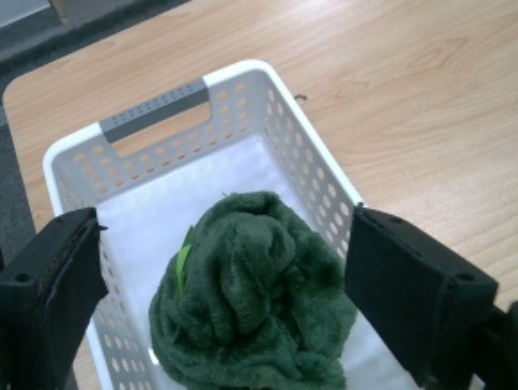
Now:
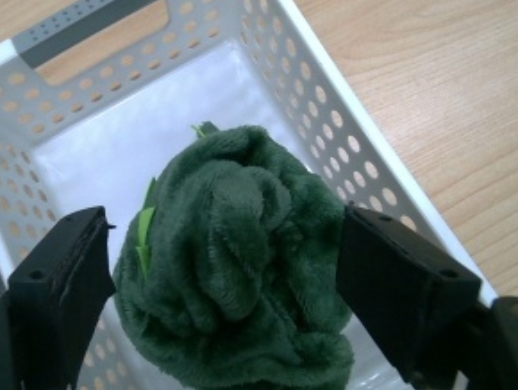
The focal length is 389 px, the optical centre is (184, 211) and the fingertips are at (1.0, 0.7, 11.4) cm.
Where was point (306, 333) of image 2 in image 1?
[305, 352]
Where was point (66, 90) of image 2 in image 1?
[130, 161]
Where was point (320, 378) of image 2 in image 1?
out of view
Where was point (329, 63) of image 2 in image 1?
[325, 150]
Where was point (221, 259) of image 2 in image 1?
[239, 273]
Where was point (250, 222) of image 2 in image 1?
[261, 248]
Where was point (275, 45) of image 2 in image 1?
[289, 138]
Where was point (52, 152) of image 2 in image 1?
[111, 209]
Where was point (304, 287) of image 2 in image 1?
[304, 315]
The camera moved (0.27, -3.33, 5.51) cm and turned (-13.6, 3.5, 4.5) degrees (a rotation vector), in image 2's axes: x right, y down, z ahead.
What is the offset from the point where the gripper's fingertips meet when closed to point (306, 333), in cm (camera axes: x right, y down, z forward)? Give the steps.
In image 1: (305, 352)
Lens distortion: small
Without the rotation = (305, 352) rotated by (13.6, -3.5, -4.5) degrees = (280, 245)
Disparity in y = 245 - 333 = -88 px
Pixels from centre = 245 - 211 = 34 px
Depth = (focal length * move down - pixels from centre * move ahead) / disparity = (389 * (-3.33) - 34 * 5.51) / (-88) = (-1295.37 - 187.34) / (-88) = -1482.71 / (-88) = 16.8 cm
Right of the camera = (x - centre x) * depth / focal length = (306 - 184) * 16.8 / 389 = 5.3 cm
Down from the camera = (y - centre y) * depth / focal length = (333 - 211) * 16.8 / 389 = 5.3 cm
Offset = (right, down, depth) - fingertips = (5.3, 5.3, 16.8) - (1.0, 0.7, 11.4) = (4.3, 4.6, 5.4) cm
Between the fingers? no
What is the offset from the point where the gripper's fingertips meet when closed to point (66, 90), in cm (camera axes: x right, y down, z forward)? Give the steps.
In image 1: (130, 161)
Lens distortion: small
Without the rotation = (130, 161) rotated by (13.6, -3.5, -4.5) degrees = (94, 67)
Disparity in x = 94 - 66 = 28 px
Pixels from centre = 94 - 184 = -90 px
Depth = (focal length * move right - pixels from centre * move ahead) / disparity = (389 * 0.27 - (-90) * 5.51) / 28 = (105.03 - (-495.9)) / 28 = 600.93 / 28 = 21.5 cm
Right of the camera = (x - centre x) * depth / focal length = (66 - 184) * 21.5 / 389 = -6.5 cm
Down from the camera = (y - centre y) * depth / focal length = (90 - 211) * 21.5 / 389 = -6.7 cm
Offset = (right, down, depth) - fingertips = (-6.5, -6.7, 21.5) - (1.0, 0.7, 11.4) = (-7.5, -7.4, 10.1) cm
Between the fingers? no
